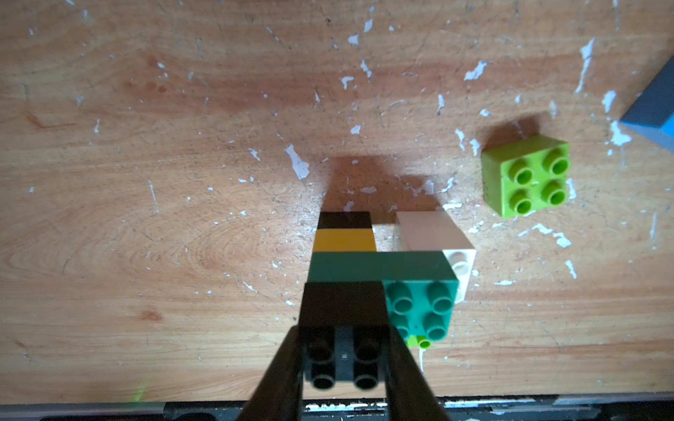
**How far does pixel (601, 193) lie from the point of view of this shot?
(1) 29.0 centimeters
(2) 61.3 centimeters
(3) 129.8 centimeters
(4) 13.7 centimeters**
4

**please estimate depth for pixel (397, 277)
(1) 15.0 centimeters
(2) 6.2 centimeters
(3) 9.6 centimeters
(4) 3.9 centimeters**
3

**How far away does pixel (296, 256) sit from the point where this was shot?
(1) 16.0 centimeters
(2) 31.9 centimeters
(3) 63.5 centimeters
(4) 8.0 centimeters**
1

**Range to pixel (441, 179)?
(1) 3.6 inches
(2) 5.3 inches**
2

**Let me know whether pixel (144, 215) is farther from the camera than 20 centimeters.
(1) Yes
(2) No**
2

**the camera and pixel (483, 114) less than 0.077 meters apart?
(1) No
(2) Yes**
1

